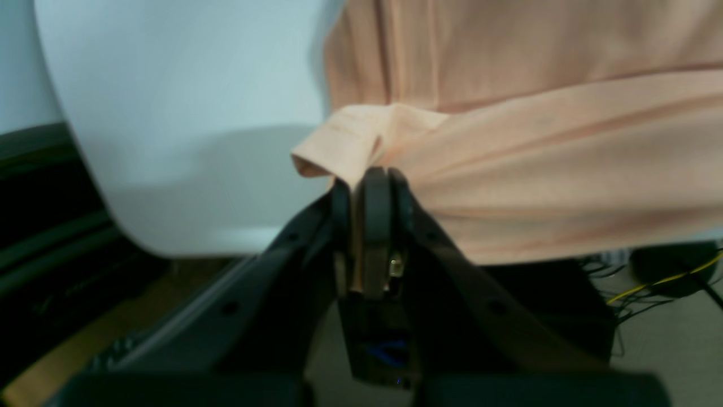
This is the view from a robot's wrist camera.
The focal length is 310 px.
checking depth order, the T-shirt at (536, 186) or the spot at (139, 46) nearer the camera?
I'd say the T-shirt at (536, 186).
Depth of the spot at (467, 44) from the viewer?
The spot at (467, 44) sits about 15.4 cm away.
What's the camera's distance to the spot at (190, 232)?
Looks like 25.3 cm.
Which is closer to the camera if you compare the spot at (431, 76) and the spot at (107, 155)?
The spot at (431, 76) is closer.
the depth at the spot at (443, 26)?
It's 15.2 cm away.
In three-dimensional space, how far apart are the T-shirt at (536, 186) and the spot at (107, 155)?
It's about 32.1 cm.
Give me the depth of the spot at (131, 216).
It's about 27.1 cm away.
